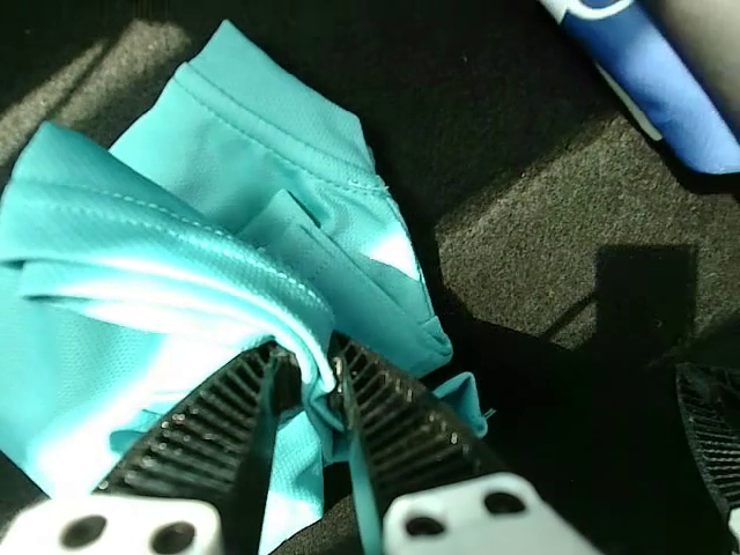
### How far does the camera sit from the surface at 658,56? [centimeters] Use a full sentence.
The surface at 658,56 lies at roughly 13.5 centimeters from the camera.

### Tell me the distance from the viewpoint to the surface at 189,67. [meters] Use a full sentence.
From where the picture was taken, the surface at 189,67 is about 0.162 meters away.

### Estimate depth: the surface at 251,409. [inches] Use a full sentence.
In this image, the depth of the surface at 251,409 is roughly 4.0 inches.

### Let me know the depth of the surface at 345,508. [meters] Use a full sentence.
The z-distance from the camera to the surface at 345,508 is 0.205 meters.

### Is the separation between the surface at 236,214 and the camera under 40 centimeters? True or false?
True.

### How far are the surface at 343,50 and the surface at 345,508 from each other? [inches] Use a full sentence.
The actual distance between the surface at 343,50 and the surface at 345,508 is close to 6.6 inches.

